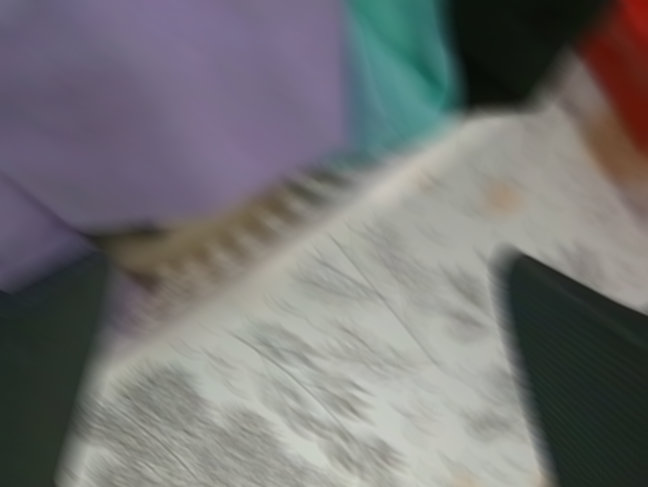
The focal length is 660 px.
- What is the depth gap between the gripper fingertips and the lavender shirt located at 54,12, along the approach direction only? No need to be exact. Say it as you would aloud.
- five centimetres
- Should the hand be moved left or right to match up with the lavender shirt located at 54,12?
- left
